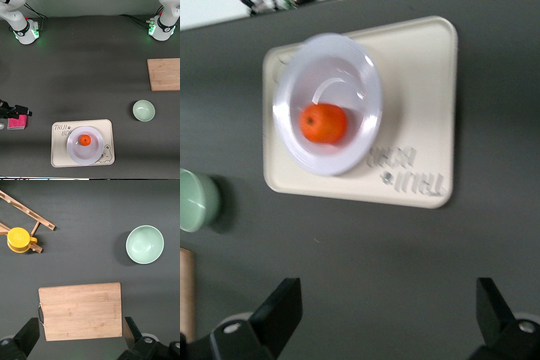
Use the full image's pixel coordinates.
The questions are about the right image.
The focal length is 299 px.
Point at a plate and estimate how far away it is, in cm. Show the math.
Position in the image: (362, 81)
Edges: (307, 170), (349, 38)
Apparent size = √((349 - 307)² + (170 - 38)²) = 139 px
True size ≈ 22.7 cm
Depth = focal length × true size / apparent size = 299 × 22.7 / 139 = 48.8 cm
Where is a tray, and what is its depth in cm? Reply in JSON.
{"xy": [423, 112], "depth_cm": 43.9}
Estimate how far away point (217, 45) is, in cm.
65.2
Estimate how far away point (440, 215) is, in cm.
43.6
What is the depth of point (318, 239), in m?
0.547
